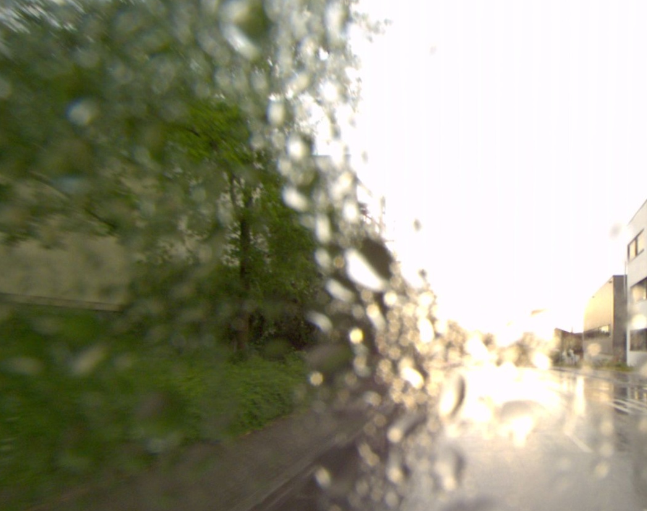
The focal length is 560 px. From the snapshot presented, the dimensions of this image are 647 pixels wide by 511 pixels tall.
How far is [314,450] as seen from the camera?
8.72 m

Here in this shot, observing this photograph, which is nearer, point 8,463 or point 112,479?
point 8,463

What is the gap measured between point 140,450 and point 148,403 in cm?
103

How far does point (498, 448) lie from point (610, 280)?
47.5 metres

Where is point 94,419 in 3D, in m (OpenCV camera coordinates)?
(-2.44, 1.88, 6.92)

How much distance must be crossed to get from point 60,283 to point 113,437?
8043 millimetres

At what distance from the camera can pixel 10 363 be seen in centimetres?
902

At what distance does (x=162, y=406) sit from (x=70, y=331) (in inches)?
169

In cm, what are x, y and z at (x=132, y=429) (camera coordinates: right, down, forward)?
(-228, 222, 761)

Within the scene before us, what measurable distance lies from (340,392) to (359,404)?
8.68ft

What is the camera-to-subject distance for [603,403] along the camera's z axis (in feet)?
46.5

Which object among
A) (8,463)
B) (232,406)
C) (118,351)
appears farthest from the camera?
(118,351)

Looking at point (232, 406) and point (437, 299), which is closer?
point (232, 406)

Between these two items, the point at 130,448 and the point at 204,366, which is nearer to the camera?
the point at 130,448

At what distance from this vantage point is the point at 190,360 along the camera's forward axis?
13609 millimetres

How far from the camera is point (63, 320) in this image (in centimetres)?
1197

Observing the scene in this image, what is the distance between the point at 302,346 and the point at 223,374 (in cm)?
798

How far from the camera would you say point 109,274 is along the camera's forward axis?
52.1 feet

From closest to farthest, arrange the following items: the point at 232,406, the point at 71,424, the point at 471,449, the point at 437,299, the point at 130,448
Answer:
1. the point at 71,424
2. the point at 130,448
3. the point at 471,449
4. the point at 232,406
5. the point at 437,299

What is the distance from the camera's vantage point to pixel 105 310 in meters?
15.7

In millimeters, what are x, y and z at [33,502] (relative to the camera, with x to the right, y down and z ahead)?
(-2659, 2383, 5907)

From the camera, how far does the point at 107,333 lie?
1279 cm

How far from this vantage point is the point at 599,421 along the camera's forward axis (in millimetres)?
11068
